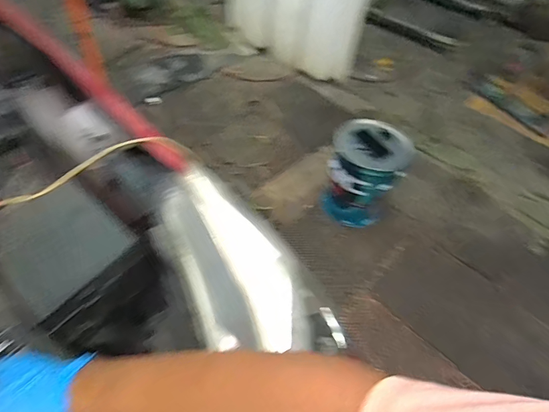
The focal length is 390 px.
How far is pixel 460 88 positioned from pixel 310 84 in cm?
94.3

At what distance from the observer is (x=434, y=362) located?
1.40 m

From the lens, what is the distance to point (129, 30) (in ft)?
7.68

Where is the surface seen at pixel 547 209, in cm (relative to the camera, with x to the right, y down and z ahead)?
(128.7, 1.6, 187.1)

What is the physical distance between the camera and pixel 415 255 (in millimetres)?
1680

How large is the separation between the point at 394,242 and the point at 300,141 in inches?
34.33

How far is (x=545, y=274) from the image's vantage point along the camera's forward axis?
65.29 inches

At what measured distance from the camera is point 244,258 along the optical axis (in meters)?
0.47

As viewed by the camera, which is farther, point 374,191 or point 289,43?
point 289,43

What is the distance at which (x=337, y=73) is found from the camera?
2326 mm

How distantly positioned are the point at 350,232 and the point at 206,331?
136.2 cm

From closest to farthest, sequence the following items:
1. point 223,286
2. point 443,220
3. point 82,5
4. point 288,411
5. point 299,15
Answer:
1. point 288,411
2. point 223,286
3. point 82,5
4. point 443,220
5. point 299,15

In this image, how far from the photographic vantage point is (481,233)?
1763 millimetres

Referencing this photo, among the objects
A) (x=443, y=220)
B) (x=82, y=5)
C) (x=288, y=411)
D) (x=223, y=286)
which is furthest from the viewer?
(x=443, y=220)

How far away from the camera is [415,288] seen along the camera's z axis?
160.4cm

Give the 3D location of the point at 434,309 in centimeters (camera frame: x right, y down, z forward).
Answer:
(64.8, 41.7, 159.3)

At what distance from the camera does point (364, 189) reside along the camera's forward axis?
154.8 cm

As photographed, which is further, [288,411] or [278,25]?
[278,25]

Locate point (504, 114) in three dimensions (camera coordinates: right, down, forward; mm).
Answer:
(1415, -562, 2437)

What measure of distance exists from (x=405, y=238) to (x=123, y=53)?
1.92m

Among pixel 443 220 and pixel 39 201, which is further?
pixel 443 220

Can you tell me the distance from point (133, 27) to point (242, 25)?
66.6cm

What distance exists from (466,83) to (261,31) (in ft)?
4.37
